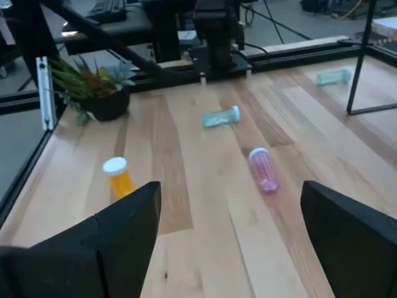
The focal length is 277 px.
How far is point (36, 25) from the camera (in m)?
0.522
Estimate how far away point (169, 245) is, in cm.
29.1
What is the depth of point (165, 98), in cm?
58.6
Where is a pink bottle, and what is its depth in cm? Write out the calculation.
Location: (263, 170)
Endpoints: (253, 174), (273, 167)
Span in pixels = √((273 - 253)² + (174 - 167)²) = 21 px
True span ≈ 2.8 cm
Depth = focal length × true span / span in pixels = 277 × 2.8 / 21 = 36.9 cm
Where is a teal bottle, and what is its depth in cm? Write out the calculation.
Location: (221, 118)
Endpoints: (201, 121), (240, 113)
Span in pixels = √((240 - 201)² + (121 - 113)²) = 40 px
True span ≈ 6.7 cm
Depth = focal length × true span / span in pixels = 277 × 6.7 / 40 = 46.4 cm
